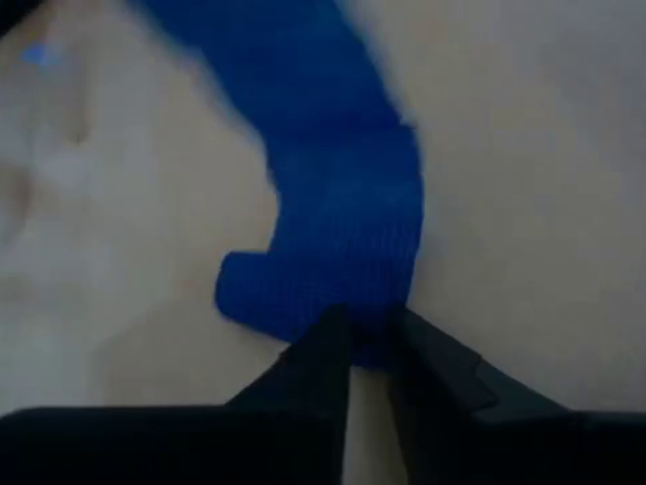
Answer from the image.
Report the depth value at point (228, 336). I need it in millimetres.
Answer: It's 135 mm away.
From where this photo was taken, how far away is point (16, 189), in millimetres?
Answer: Looks like 245 mm.
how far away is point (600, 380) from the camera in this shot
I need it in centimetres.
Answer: Point (600, 380) sits about 8.8 cm away.
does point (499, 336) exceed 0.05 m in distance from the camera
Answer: yes
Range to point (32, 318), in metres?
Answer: Its depth is about 0.185 m.
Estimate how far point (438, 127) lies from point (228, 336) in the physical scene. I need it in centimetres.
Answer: Estimated: 9.1 cm.
